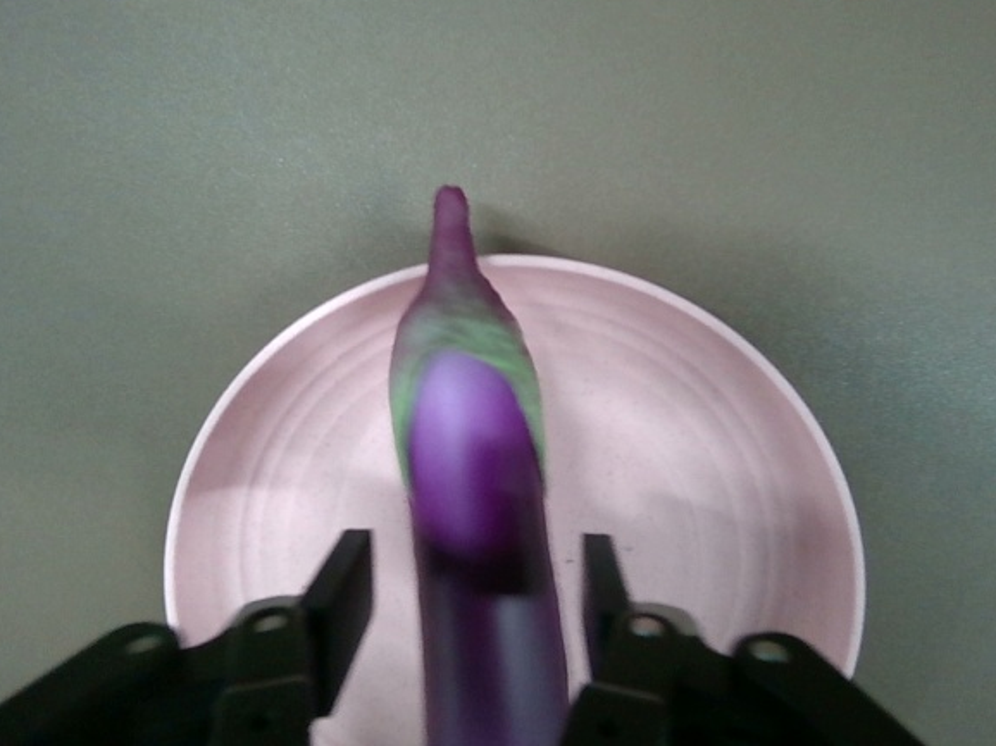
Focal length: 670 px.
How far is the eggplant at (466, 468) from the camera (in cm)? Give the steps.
Real size ≈ 3.0 cm
Endpoints: (404, 475), (539, 461)
Size in the image = √((539 - 404)² + (475 - 461)²) = 136 px
Depth = focal length × real size / size in the image = 670 × 3.0 / 136 = 14.8 cm
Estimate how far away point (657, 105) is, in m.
0.20
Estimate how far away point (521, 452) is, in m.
0.14
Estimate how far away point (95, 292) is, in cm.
20.8
